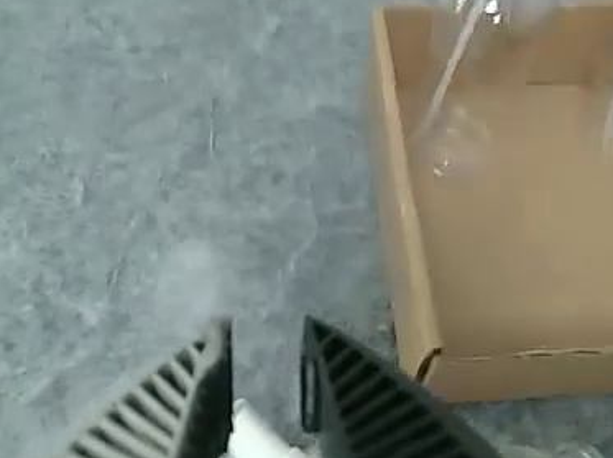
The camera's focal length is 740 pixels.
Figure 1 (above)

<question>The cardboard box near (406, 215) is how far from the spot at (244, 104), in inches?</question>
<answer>4.9 inches</answer>
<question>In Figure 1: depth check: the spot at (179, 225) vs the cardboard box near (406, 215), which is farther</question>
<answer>the spot at (179, 225)</answer>
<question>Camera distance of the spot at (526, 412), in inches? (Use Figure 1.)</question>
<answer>10.7 inches</answer>
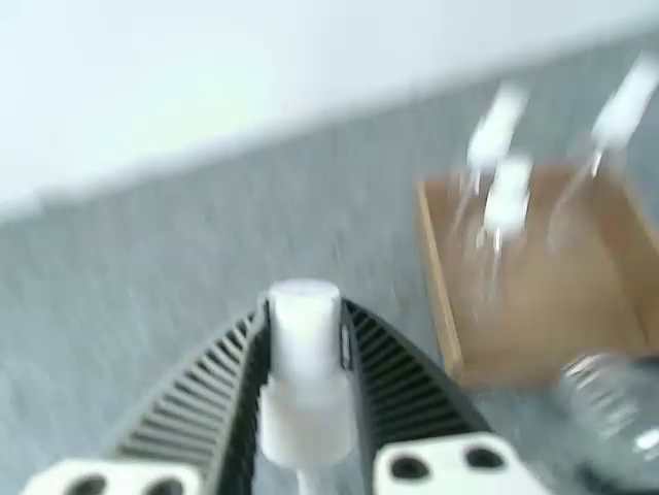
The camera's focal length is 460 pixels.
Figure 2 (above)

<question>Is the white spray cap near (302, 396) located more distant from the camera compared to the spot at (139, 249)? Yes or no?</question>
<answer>no</answer>
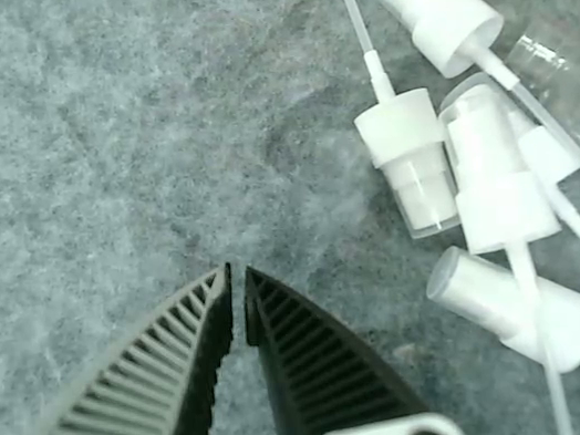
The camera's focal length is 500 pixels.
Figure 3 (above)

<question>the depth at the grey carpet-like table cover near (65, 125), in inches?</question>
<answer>6.1 inches</answer>
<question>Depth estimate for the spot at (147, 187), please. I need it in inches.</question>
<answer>5.9 inches</answer>
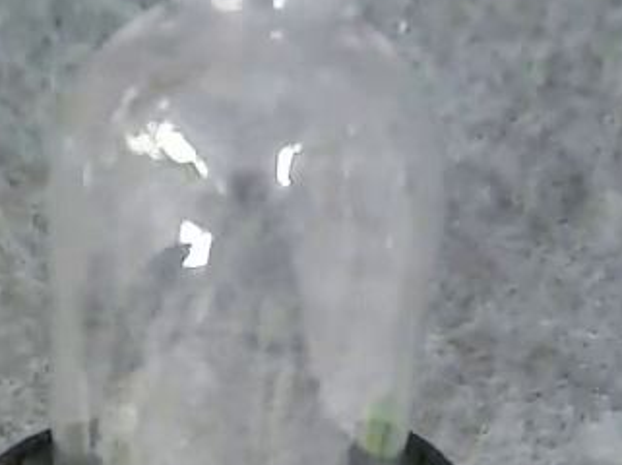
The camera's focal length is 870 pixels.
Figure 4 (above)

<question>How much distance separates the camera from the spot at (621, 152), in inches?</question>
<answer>5.3 inches</answer>
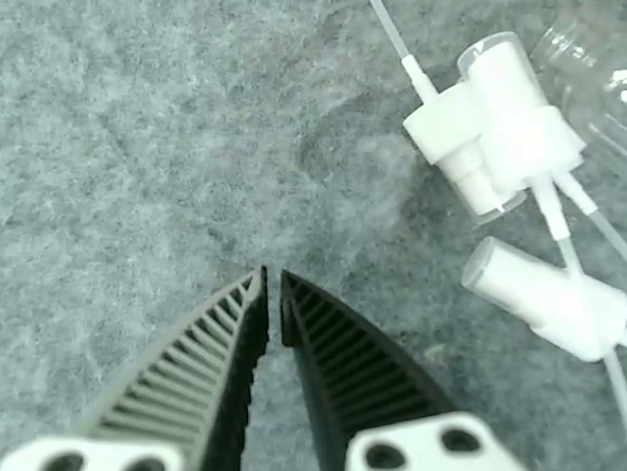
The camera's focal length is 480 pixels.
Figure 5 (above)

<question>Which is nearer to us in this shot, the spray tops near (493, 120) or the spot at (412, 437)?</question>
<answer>the spot at (412, 437)</answer>
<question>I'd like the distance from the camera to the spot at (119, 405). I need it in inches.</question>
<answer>3.4 inches</answer>
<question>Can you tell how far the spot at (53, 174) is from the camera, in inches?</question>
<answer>6.0 inches</answer>
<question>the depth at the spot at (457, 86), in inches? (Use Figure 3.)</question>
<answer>6.0 inches</answer>
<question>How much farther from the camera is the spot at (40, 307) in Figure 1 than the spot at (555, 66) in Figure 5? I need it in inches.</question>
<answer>5.5 inches</answer>
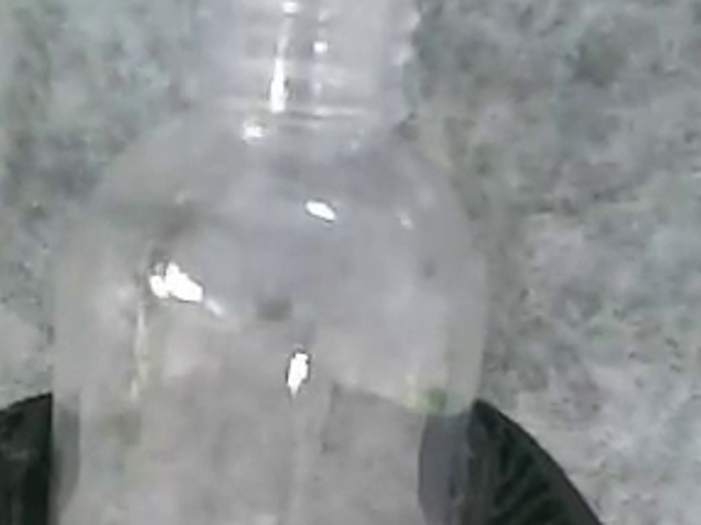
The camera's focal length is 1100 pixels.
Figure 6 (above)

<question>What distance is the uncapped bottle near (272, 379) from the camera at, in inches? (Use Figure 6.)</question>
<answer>4.8 inches</answer>
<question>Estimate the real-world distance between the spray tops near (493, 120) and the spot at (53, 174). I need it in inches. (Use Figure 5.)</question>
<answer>5.3 inches</answer>
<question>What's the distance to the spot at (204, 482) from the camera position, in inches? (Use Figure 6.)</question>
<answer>5.0 inches</answer>
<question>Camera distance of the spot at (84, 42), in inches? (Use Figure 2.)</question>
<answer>15.1 inches</answer>
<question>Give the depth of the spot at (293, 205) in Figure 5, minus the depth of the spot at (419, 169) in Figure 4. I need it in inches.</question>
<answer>0.8 inches</answer>
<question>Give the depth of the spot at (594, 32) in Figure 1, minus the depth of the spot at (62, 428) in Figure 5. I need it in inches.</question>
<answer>7.3 inches</answer>
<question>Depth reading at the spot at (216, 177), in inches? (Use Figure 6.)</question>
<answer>4.5 inches</answer>
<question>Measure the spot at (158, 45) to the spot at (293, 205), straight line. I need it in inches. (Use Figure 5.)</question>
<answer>2.8 inches</answer>
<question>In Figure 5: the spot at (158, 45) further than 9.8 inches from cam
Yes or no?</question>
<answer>no</answer>
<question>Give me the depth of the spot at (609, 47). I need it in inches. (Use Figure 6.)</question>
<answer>4.8 inches</answer>
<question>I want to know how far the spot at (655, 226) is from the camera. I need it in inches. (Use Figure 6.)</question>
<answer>5.1 inches</answer>
